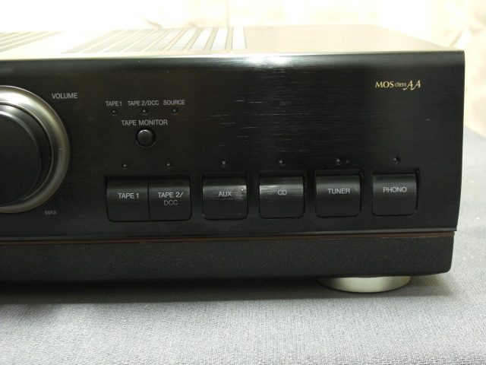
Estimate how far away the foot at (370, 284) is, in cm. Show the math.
Edges: (319, 282), (410, 280)
Physical size ≈ 5.2 cm
Apparent size = √((410 - 319)² + (282 - 280)²) = 91 px
Focal length ≈ 900 px
Depth = focal length · physical size / apparent size = 900 · 5.2 / 91 = 51.4 cm
